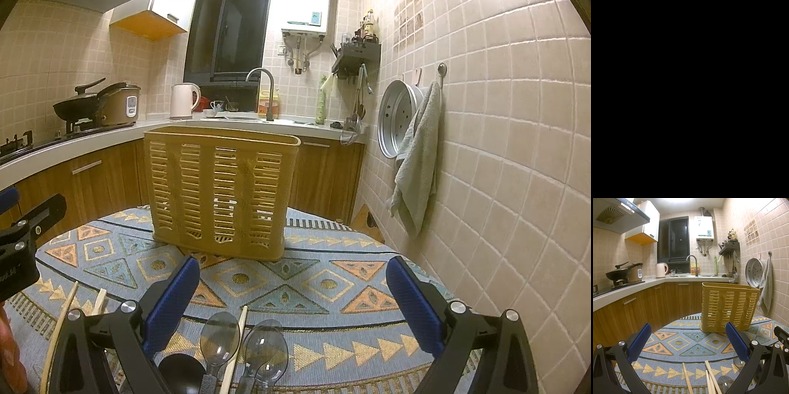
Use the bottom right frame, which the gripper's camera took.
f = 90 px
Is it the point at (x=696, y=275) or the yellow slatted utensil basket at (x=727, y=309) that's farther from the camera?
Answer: point at (x=696, y=275)
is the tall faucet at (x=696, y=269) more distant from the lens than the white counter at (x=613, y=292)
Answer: Yes
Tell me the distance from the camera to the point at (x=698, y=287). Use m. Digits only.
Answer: 1.251
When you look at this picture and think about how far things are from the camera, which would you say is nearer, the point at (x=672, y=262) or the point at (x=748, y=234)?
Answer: point at (x=748, y=234)
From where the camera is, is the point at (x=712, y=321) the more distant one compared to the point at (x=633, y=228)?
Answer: No
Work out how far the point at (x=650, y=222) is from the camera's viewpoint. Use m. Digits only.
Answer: 1.009
